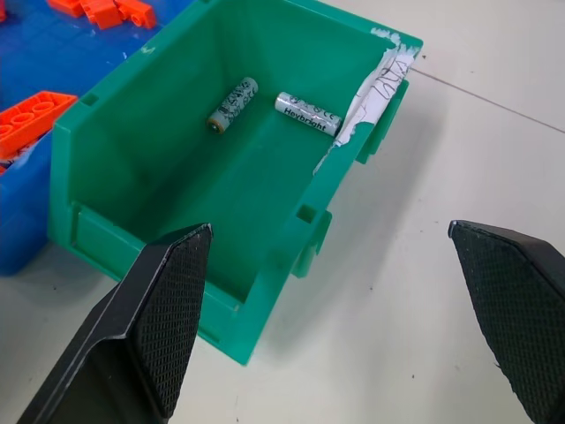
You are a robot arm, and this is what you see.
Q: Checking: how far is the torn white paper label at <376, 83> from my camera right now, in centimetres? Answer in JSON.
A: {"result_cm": 19.6}
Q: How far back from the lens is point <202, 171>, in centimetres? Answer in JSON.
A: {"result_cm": 24.3}
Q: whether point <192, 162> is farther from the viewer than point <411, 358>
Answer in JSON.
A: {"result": true}
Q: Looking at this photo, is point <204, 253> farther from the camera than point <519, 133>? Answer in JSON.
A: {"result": false}
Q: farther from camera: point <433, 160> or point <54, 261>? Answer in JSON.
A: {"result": "point <433, 160>"}
